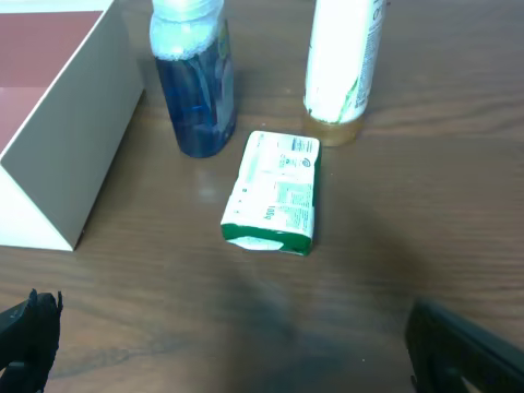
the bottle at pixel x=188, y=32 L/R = left
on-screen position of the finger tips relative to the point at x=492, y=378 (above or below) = above
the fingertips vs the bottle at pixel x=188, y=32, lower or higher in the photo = lower
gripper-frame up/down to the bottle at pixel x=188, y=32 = up by 7.2 centimeters
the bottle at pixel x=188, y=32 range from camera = 21.6 centimeters
